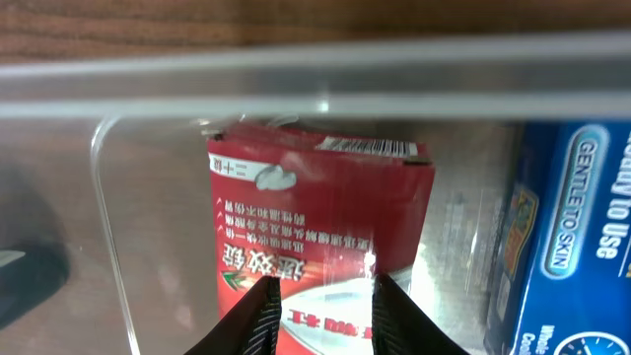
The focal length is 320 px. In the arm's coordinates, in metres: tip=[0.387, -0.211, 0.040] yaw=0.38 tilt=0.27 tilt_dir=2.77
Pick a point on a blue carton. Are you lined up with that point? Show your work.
Blue carton: at (559, 307)
Spot straight below the gripper: (319, 278)
Error right in the image ~ 0.073 m
Error up in the image ~ -0.006 m
Image right, in the arm's axes = (cos(yaw), sin(yaw)) = (cos(0.38), sin(0.38)) = (0.929, 0.371)
Image up, in the arm's axes = (-sin(yaw), cos(yaw)) = (-0.371, 0.929)
Move = error right * image right + error up * image up = 0.073 * (0.929, 0.371) + (-0.006) * (-0.371, 0.929) = (0.070, 0.022) m
New position = tip + move = (0.387, -0.211) + (0.070, 0.022) = (0.457, -0.189) m
Distance to move = sqrt(0.070**2 + 0.022**2) = 0.073 m
Lined up (within 0.02 m)? 0.073 >= 0.02, so no
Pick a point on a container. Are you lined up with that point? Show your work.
Container: at (105, 121)
Spot straight below the gripper: (319, 278)
Error right in the image ~ -0.113 m
Error up in the image ~ 0.042 m
Image right, in the arm's axes = (cos(yaw), sin(yaw)) = (cos(0.38), sin(0.38)) = (0.929, 0.371)
Image up, in the arm's axes = (-sin(yaw), cos(yaw)) = (-0.371, 0.929)
Move = error right * image right + error up * image up = -0.113 * (0.929, 0.371) + 0.042 * (-0.371, 0.929) = (-0.121, -0.003) m
New position = tip + move = (0.387, -0.211) + (-0.121, -0.003) = (0.266, -0.214) m
Distance to move = sqrt((-0.121)**2 + (-0.003)**2) = 0.121 m
Lined up (within 0.02 m)? 0.121 >= 0.02, so no
